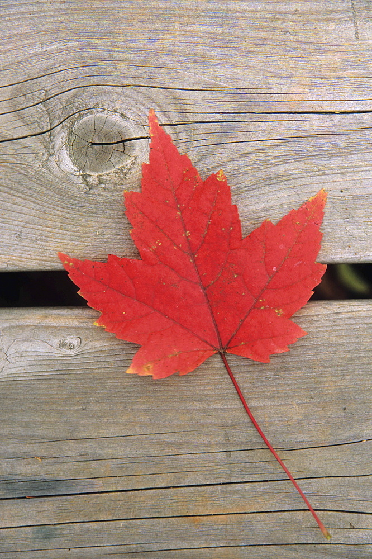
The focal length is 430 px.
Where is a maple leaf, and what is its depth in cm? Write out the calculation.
Location: (203, 274)
Endpoints: (126, 214), (327, 533)
Apparent span = sqrt((327 - 126)**2 + (533 - 214)**2) = 377 px
Actual span ~ 11.3 cm
Depth = focal length * actual span / apparent span = 430 * 11.3 / 377 = 12.9 cm
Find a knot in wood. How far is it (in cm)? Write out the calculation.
Location: (99, 143)
Endpoints: (71, 160), (127, 127)
Apparent span = sqrt((127 - 71)**2 + (160 - 127)**2) = 65 px
Actual span ~ 2.1 cm
Depth = focal length * actual span / apparent span = 430 * 2.1 / 65 = 13.9 cm
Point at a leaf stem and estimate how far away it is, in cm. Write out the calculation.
Location: (271, 449)
Endpoints: (219, 351), (328, 538)
Apparent span = sqrt((328 - 219)**2 + (538 - 351)**2) = 216 px
Actual span ~ 6.6 cm
Depth = focal length * actual span / apparent span = 430 * 6.6 / 216 = 13.1 cm
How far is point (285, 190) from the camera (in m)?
0.145
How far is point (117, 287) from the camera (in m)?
0.127
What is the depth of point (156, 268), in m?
0.129
